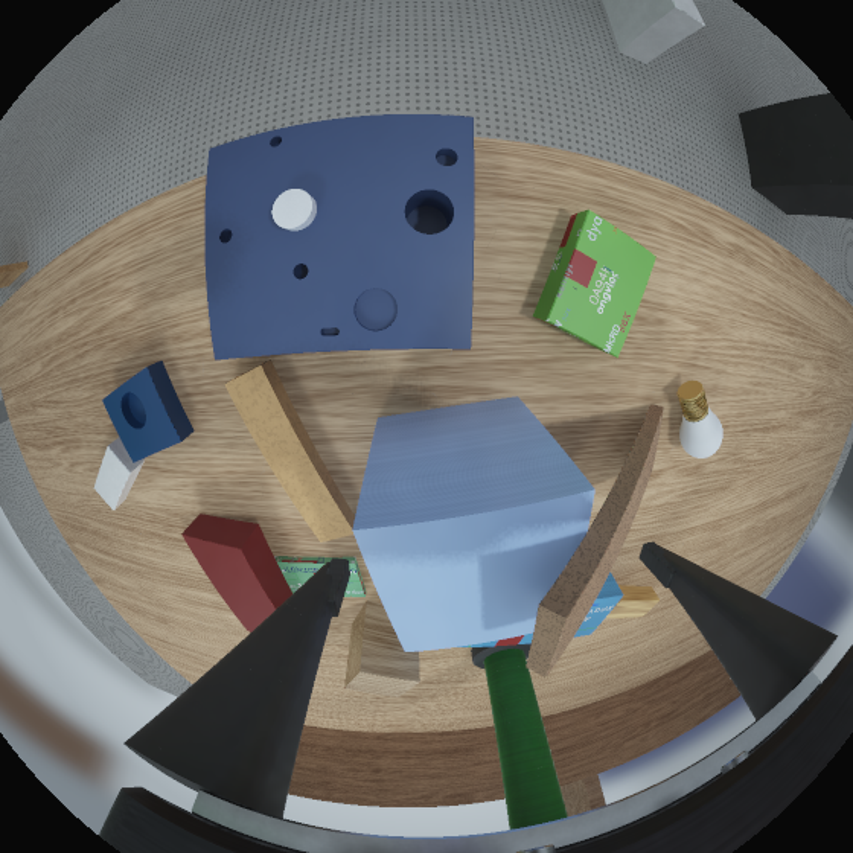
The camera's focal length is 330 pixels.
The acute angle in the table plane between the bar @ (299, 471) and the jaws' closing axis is 70 deg.
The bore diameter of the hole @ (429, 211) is 2.6 cm.
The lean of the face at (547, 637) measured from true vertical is 43 deg.
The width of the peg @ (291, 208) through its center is 2.2 cm.
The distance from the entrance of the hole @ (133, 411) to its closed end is 1.0 cm.
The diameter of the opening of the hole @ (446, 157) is 1.2 cm.
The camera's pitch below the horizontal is 65 deg.
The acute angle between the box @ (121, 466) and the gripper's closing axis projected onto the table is 39 deg.
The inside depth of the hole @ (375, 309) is 0.4 cm.
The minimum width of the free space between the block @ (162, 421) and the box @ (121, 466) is 0.7 cm.
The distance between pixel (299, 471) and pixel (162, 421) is 12.7 cm.
